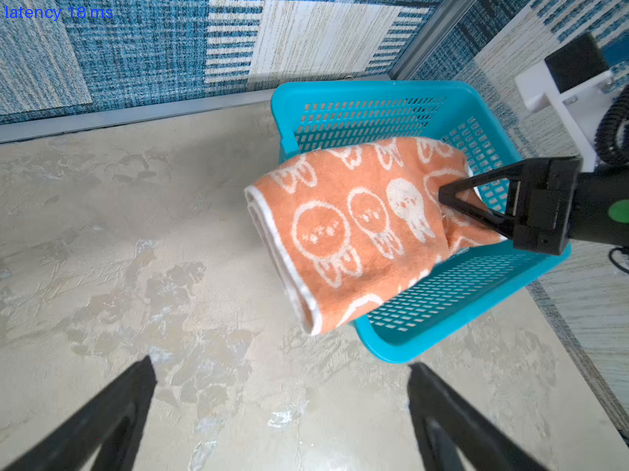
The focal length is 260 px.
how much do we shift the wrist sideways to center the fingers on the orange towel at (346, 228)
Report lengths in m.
right: 0.057 m
